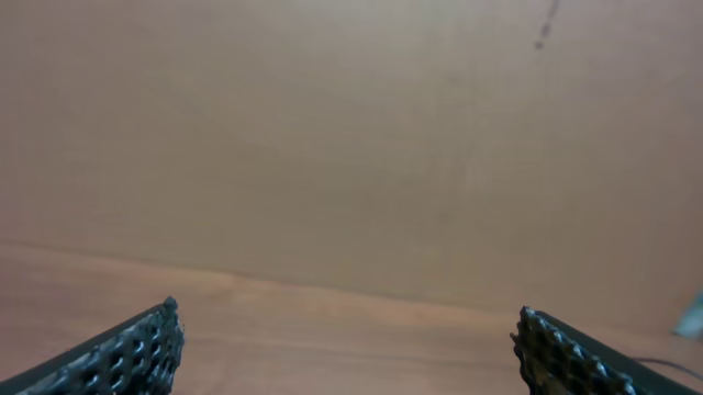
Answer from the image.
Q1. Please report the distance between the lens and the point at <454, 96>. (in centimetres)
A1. 59.9

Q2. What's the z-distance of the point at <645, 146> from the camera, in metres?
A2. 0.683

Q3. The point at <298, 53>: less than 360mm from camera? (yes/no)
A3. no

